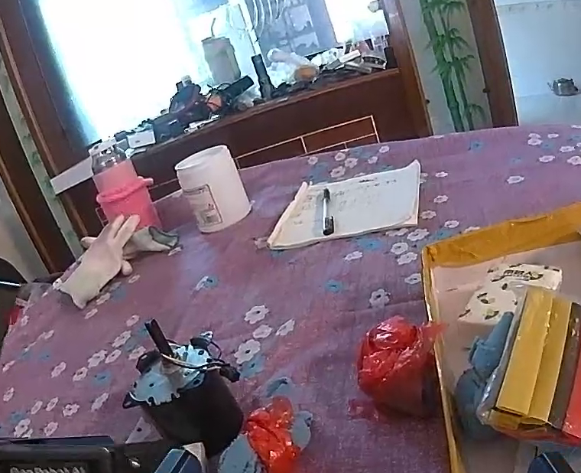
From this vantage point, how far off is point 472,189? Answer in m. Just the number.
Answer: 0.528
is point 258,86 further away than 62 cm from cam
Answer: Yes
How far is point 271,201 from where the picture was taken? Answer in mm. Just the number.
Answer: 704
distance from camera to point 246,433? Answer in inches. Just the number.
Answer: 9.7
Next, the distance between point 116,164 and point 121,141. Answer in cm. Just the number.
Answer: 87.9
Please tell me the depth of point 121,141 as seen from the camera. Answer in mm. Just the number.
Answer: 1503
